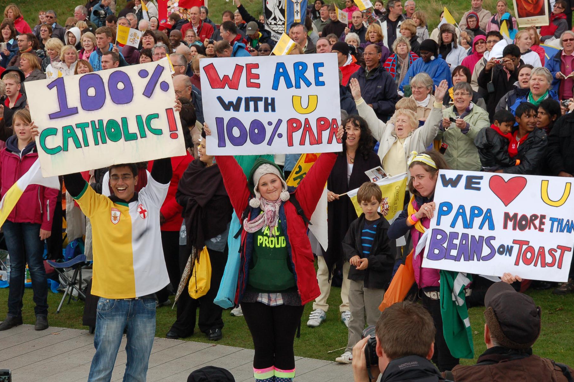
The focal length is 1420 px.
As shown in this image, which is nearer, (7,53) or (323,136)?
(323,136)

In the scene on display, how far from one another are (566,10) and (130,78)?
61.7 feet

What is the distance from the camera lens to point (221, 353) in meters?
14.1

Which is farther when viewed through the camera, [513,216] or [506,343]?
[513,216]

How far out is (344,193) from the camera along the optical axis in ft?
52.5

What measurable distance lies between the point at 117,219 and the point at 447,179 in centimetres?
248

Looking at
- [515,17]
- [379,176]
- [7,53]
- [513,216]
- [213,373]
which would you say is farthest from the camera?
[7,53]

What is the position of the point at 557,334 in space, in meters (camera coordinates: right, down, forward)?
(2.71, 1.44, 14.24)

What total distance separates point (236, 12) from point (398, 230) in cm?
2544

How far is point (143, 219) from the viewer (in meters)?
10.4

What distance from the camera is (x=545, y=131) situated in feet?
54.0

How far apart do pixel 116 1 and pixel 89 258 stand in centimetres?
4363

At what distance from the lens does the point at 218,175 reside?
14.9 metres

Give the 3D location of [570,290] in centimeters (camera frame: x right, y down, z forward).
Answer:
(330, 116, 1652)

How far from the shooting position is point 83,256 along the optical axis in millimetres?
17161

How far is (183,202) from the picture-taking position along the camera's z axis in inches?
597

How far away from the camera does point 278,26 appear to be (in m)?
27.0

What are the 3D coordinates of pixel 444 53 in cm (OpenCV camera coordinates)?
(293, -257, 2651)

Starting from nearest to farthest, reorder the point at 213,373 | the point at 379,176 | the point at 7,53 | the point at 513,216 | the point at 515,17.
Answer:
the point at 213,373, the point at 513,216, the point at 379,176, the point at 515,17, the point at 7,53

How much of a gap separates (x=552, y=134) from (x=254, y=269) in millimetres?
6672

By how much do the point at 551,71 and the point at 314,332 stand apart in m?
7.64

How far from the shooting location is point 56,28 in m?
36.5

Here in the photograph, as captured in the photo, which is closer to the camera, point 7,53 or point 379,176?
point 379,176
